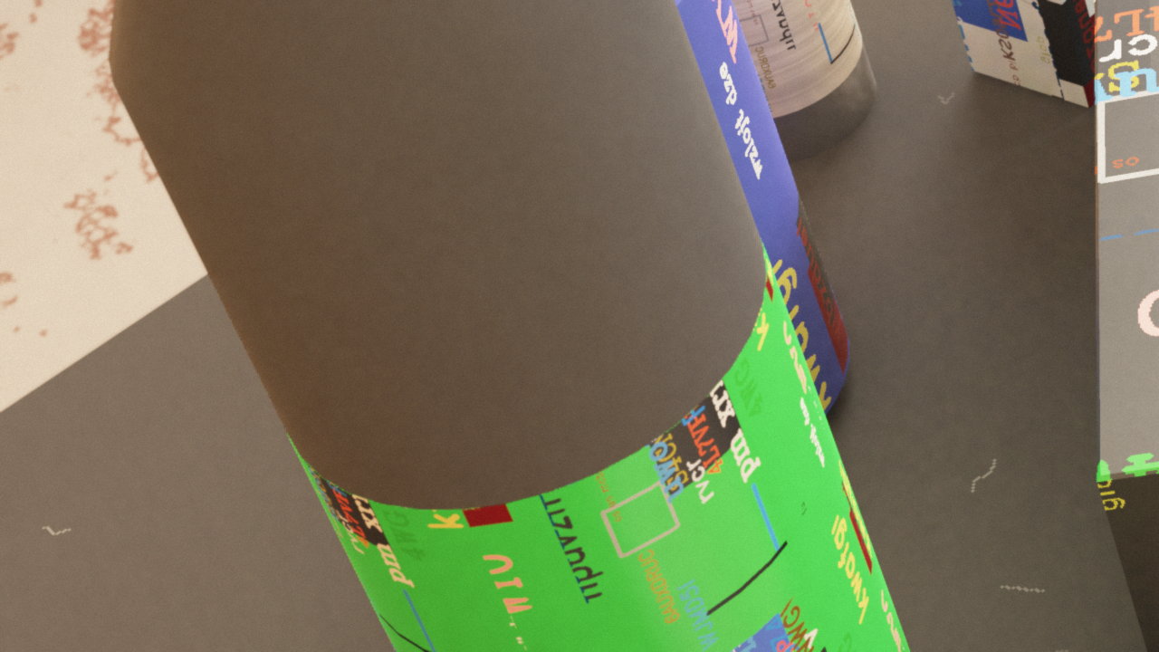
Q: Would point (274,145) be more than 0.3 m from the camera in this shot? (yes/no)
A: yes
Q: Would point (372,541) be more than 1.2 m from the camera in this shot? (yes/no)
A: no
Q: Would point (1153,153) be more than 0.4 m from the camera in this shot? (yes/no)
A: yes
